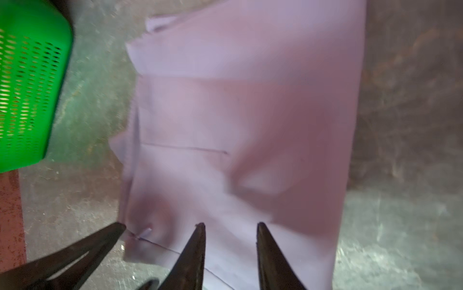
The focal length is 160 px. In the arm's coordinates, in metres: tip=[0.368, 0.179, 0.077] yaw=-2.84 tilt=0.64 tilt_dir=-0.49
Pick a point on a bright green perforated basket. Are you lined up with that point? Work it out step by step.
Bright green perforated basket: at (42, 65)
Where the gripper would land, going straight down: (252, 209)
Offset right in the picture ≈ -0.350 m
Offset up in the picture ≈ 0.159 m
Picture right, in the arm's axes = (cos(yaw), sin(yaw)) = (cos(-2.84), sin(-2.84)) = (-0.955, -0.297)
Picture up, in the arm's axes = (-sin(yaw), cos(yaw)) = (0.297, -0.955)
Move = offset right × picture right + offset up × picture up = -0.350 × (-0.955, -0.297) + 0.159 × (0.297, -0.955) = (0.381, -0.048) m
Goal = tip + move = (0.368, 0.179) + (0.381, -0.048) = (0.749, 0.131) m
Length of the move = √(0.381² + (-0.048)²) = 0.384 m
Lined up (within 0.02 m)? 0.384 ≥ 0.02, so no
